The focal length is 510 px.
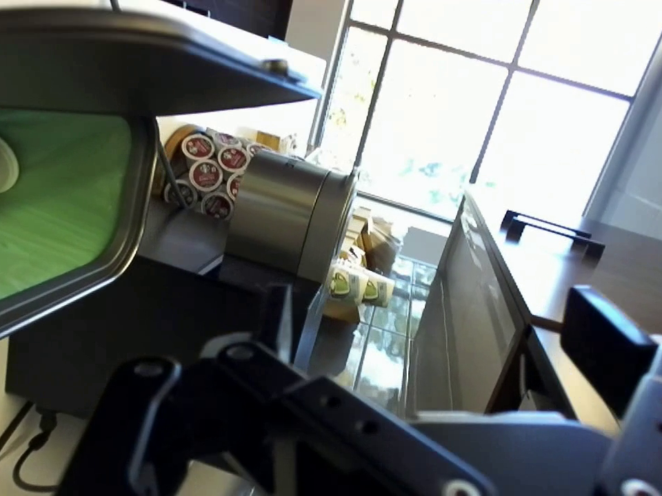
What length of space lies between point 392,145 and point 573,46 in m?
1.177

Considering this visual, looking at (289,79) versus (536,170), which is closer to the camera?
(289,79)

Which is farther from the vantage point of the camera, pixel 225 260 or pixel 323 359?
pixel 323 359

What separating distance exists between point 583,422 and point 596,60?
9.916ft

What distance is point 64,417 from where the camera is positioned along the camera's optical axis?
637mm

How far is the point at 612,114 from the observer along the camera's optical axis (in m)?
3.013

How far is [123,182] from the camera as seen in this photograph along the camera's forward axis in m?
0.342

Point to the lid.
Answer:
(58, 65)

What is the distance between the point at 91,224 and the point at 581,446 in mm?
335

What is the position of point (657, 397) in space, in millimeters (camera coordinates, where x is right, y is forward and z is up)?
(60, 93, -28)

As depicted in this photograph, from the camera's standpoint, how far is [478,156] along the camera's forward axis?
10.609 feet

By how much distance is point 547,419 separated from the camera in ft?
0.318

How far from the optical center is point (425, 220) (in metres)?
3.415

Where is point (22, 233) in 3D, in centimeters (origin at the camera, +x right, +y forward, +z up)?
(-20.0, 32.8, 0.9)

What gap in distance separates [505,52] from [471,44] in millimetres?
203

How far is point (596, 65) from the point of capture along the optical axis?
2.935m

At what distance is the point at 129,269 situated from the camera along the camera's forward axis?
0.520m

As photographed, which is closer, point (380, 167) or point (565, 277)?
point (565, 277)
